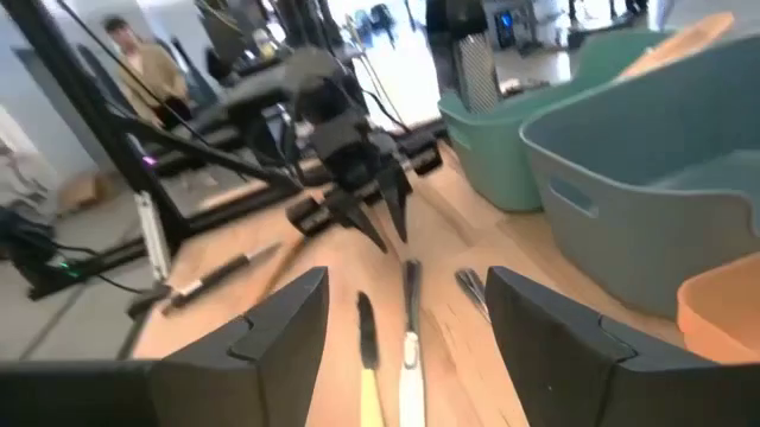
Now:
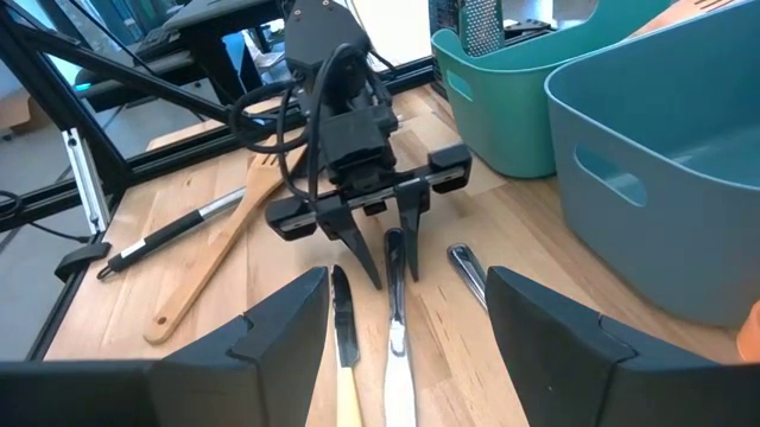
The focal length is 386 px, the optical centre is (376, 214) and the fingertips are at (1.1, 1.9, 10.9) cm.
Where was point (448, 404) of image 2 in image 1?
[454, 398]
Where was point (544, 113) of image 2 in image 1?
[524, 154]
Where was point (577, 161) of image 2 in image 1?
[550, 188]
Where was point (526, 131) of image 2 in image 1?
[516, 170]
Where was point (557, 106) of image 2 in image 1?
[527, 145]
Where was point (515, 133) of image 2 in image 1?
[507, 173]
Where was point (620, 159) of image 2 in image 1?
[577, 182]
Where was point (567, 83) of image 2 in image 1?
[540, 129]
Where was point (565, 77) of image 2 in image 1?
[538, 124]
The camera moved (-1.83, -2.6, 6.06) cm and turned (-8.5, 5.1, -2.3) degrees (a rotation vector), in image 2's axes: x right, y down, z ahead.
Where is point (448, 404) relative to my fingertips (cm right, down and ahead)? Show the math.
Match in image 1: (454, 398)
Lens distortion: small
Without the rotation = (454, 398) rotated by (8.5, -5.1, 2.3) degrees = (410, 332)
Parallax in y = 332 - 404 = -72 px
Pixels from centre = 332 - 214 = 118 px
Depth = (focal length * move down - pixels from centre * move ahead) / parallax = (386 * (-2.6) - 118 * 6.06) / (-72) = (-1003.6 - 715.08) / (-72) = -1718.68 / (-72) = 23.9 cm
Right of the camera = (x - centre x) * depth / focal length = (448 - 376) * 23.9 / 386 = 4.5 cm
Down from the camera = (y - centre y) * depth / focal length = (404 - 214) * 23.9 / 386 = 11.8 cm
Offset = (right, down, depth) - fingertips = (4.5, 11.8, 23.9) - (1.1, 1.9, 10.9) = (3.4, 9.9, 13.0) cm
Is that point where the fingertips would close? no
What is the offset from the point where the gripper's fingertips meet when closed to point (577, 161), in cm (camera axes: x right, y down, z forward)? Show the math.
Match in image 1: (550, 188)
Lens distortion: small
Without the rotation = (550, 188) rotated by (8.5, -5.1, 2.3) degrees = (515, 138)
Parallax in x = 515 - 577 = -62 px
Pixels from centre = 515 - 376 = 139 px
Depth = (focal length * move right - pixels from centre * move ahead) / parallax = (386 * (-1.83) - 139 * 6.06) / (-62) = (-706.38 - 842.34) / (-62) = -1548.72 / (-62) = 25.0 cm
Right of the camera = (x - centre x) * depth / focal length = (577 - 376) * 25.0 / 386 = 13.0 cm
Down from the camera = (y - centre y) * depth / focal length = (161 - 214) * 25.0 / 386 = -3.4 cm
Offset = (right, down, depth) - fingertips = (13.0, -3.4, 25.0) - (1.1, 1.9, 10.9) = (11.9, -5.3, 14.1) cm
Is that point where the fingertips would close? no
